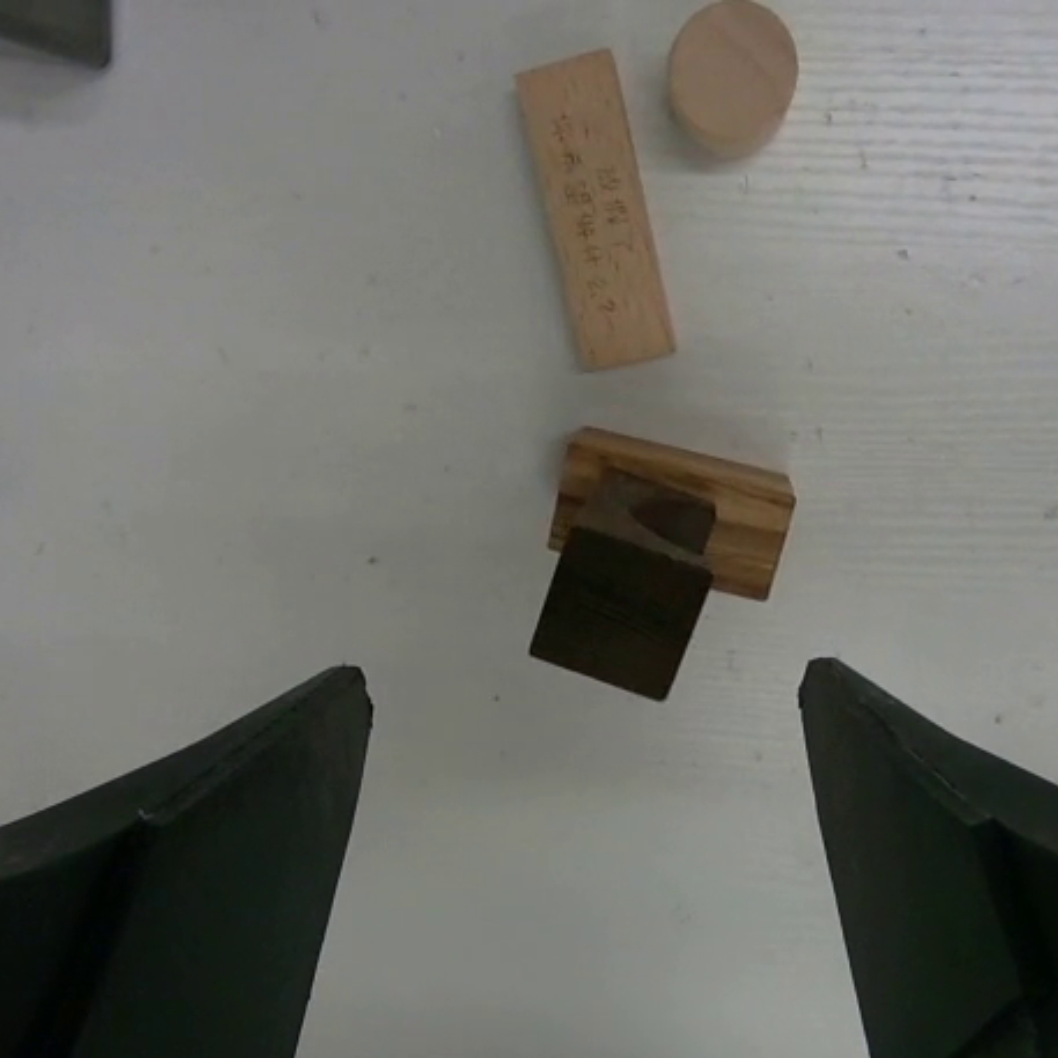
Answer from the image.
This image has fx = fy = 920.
- If the picture were mirrored top-to-bottom, would the loose flat block seen at column 596, row 214 then sit nearer the bottom edge than the wood block tower?
- Yes
- Which way, right or left, should the robot turn its wrist to bring the wood block tower to the middle of the picture?
- Right
- Turn the image upside down: which of the loose flat block seen at column 596, row 214 or the wood block tower would now appear lower?
- The loose flat block
